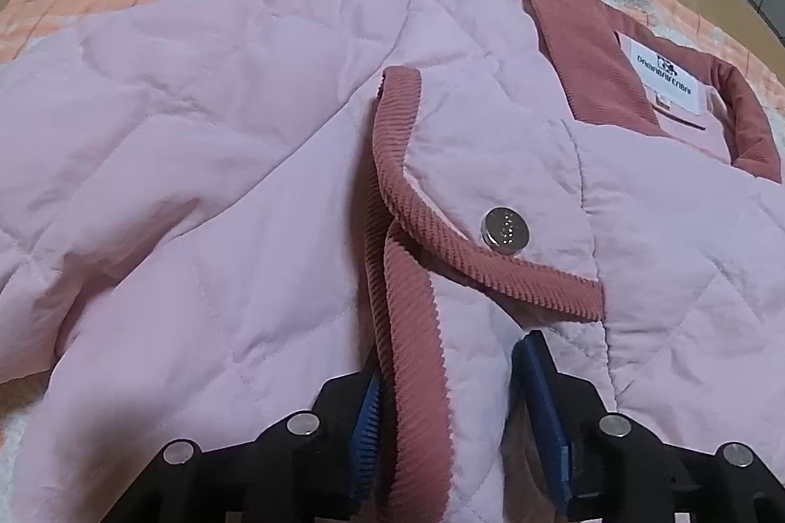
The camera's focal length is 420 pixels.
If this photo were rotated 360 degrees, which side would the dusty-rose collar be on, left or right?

right

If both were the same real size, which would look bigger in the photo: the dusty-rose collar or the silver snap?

the silver snap

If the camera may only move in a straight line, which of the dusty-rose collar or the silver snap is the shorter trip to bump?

the silver snap

